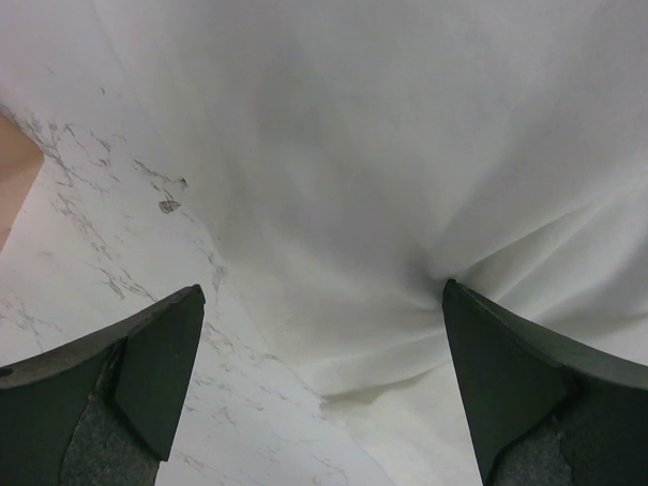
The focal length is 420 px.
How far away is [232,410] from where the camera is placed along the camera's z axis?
25.0 centimetres

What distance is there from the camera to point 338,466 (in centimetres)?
25.1

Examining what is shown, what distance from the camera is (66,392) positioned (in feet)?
0.235

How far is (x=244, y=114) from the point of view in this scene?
0.136 meters

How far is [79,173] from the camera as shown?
0.174 m

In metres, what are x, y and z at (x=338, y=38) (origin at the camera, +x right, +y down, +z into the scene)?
(0.004, -0.056, 0.114)

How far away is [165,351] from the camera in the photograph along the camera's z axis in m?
0.114

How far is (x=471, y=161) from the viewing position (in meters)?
0.123

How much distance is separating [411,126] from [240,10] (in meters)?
0.059

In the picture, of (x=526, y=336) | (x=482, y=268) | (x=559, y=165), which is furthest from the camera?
(x=482, y=268)

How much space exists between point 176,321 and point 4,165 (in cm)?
10.4

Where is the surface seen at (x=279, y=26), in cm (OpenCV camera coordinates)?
(-1.3, -6.1, 11.7)

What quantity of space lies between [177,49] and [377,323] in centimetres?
12.2

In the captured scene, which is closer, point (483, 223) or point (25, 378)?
point (25, 378)

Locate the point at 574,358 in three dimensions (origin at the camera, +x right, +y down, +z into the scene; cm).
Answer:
(4.9, 2.2, 8.1)

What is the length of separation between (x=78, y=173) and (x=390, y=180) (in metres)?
0.130

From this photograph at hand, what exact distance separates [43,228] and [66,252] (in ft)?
0.050

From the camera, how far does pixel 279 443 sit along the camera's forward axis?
10.11 inches

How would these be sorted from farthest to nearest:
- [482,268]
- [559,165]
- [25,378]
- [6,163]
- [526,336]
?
[6,163] → [482,268] → [559,165] → [526,336] → [25,378]

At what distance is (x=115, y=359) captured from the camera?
88 millimetres

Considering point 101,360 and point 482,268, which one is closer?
point 101,360

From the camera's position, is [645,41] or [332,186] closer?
[645,41]
